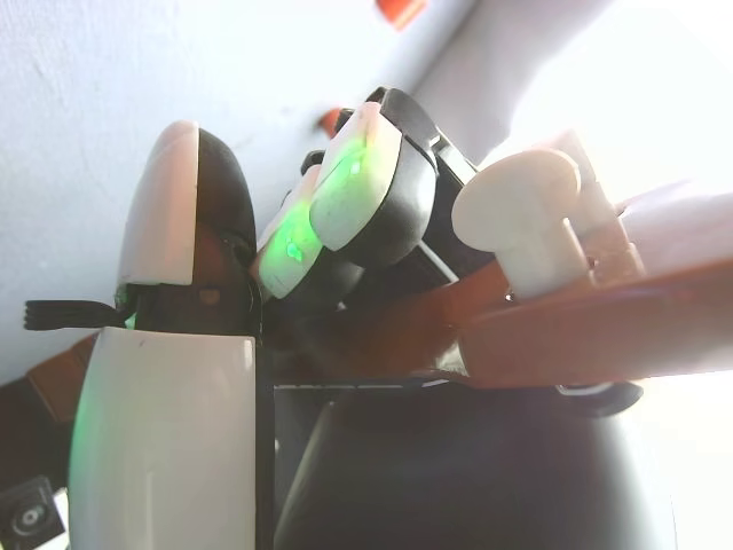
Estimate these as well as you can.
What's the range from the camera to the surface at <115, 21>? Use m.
0.187
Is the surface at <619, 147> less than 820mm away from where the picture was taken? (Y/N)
Y.
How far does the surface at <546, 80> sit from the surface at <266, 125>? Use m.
0.250
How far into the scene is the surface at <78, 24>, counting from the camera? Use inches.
7.0
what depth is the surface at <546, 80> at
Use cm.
32.6
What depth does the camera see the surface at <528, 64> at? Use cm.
32.7
